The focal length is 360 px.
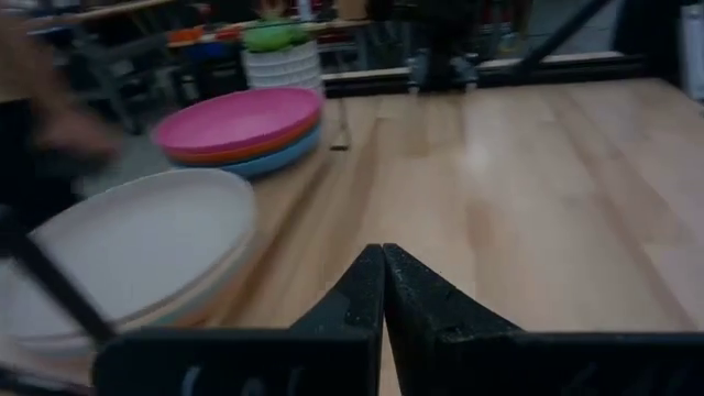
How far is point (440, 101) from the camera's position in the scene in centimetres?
65.4

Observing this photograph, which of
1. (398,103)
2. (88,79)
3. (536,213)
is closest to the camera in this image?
(536,213)

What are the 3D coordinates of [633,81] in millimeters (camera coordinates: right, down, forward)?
(493, -212, 624)

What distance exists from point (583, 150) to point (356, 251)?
0.330 m

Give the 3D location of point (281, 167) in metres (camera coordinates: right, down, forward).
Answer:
(-0.083, -0.038, 0.402)

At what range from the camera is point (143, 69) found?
353.8cm

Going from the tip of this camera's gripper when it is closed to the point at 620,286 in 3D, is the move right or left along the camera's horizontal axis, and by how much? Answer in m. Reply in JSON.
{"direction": "right", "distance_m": 0.198}

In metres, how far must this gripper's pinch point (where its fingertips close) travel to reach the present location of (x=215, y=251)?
0.221

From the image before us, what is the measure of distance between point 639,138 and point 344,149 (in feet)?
1.294

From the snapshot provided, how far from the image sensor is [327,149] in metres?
0.538

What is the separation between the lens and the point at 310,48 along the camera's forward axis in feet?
2.072

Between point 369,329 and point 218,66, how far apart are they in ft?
10.009

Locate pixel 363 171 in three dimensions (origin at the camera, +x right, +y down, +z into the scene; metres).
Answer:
(0.012, -0.040, 0.470)

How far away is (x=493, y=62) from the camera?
70.8 cm

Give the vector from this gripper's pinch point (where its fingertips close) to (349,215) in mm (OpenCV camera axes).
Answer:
(-16, -4, 284)

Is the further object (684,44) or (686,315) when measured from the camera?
(684,44)

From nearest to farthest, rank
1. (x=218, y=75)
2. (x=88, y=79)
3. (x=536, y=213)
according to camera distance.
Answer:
(x=536, y=213)
(x=218, y=75)
(x=88, y=79)

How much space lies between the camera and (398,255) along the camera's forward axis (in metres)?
0.095

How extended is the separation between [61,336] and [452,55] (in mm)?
674

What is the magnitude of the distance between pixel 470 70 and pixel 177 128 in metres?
0.516

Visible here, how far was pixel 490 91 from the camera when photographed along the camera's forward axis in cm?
66.7

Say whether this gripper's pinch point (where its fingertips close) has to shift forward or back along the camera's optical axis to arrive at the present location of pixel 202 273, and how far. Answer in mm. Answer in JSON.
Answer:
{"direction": "forward", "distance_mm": 124}

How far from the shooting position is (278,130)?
373 mm

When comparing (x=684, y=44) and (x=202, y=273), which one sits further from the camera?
(x=684, y=44)

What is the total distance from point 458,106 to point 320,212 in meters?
0.359

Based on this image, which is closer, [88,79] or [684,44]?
[684,44]

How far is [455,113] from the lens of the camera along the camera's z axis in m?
0.596
